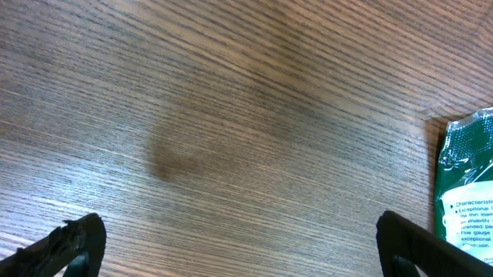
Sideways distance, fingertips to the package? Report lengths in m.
Right by 0.120 m.

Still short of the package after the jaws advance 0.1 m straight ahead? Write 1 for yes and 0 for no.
0

